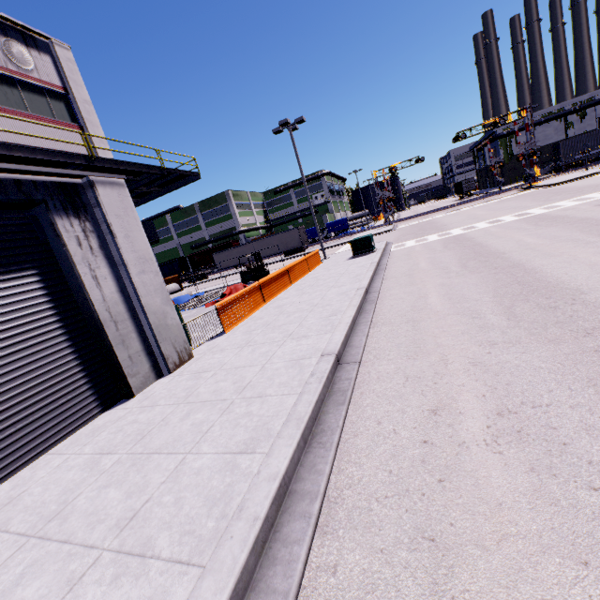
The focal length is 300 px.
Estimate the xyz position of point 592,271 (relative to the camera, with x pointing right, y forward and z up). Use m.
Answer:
(6.51, 6.68, 0.64)

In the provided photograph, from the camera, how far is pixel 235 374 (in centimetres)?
627

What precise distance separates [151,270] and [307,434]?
5887 mm

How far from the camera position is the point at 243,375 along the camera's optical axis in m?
6.11

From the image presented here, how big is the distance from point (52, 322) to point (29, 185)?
2636mm

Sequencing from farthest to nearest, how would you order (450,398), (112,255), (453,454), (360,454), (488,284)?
(488,284) → (112,255) → (450,398) → (360,454) → (453,454)

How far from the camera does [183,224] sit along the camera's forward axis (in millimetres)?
65875

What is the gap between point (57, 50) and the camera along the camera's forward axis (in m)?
15.0

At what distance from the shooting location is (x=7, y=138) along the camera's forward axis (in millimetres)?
12414

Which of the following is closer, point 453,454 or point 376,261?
point 453,454

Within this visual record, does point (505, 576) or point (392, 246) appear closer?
point (505, 576)

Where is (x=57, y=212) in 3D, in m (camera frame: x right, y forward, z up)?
(-4.87, 6.02, 1.76)

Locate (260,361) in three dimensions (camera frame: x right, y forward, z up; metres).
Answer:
(-0.87, 6.58, -1.35)

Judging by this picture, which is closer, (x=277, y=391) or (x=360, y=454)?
(x=360, y=454)

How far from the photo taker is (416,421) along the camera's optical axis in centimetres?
377

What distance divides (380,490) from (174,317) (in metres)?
6.66

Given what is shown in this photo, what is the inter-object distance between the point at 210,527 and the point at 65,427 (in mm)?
4586

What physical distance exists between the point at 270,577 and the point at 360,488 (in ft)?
3.65

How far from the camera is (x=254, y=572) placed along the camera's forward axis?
2506 millimetres

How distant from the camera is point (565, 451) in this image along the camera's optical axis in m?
2.81

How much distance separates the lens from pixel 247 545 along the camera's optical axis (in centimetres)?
253

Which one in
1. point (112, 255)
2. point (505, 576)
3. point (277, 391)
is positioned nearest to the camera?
point (505, 576)

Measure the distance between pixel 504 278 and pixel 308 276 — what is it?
10548 millimetres
